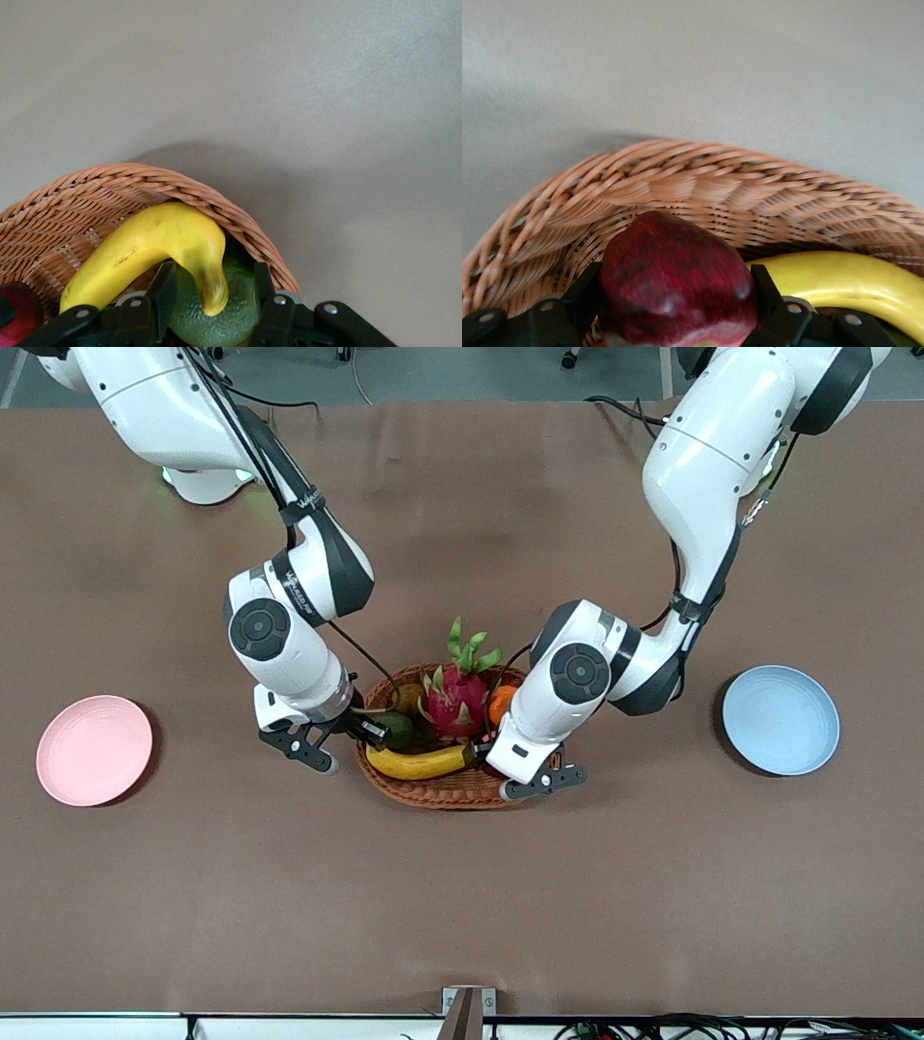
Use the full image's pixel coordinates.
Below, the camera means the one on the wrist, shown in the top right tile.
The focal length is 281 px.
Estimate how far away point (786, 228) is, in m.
0.212
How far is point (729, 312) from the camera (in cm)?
11.2
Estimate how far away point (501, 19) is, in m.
0.162
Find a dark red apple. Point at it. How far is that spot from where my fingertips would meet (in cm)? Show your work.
Where the fingertips would meet: at (677, 282), depth ~ 16.4 cm
Dark red apple: at (675, 285), depth ~ 11.3 cm
Forward = object depth - fingertip depth = 11.3 - 16.4 = -5.1 cm
Right of the fingertips ~ 0.3 cm
Down from the fingertips ~ -1.8 cm
Total distance = sqrt(forward**2 + right**2 + down**2) = sqrt((-5.1)**2 + 0.3**2 + (-1.8)**2) = 5.4 cm
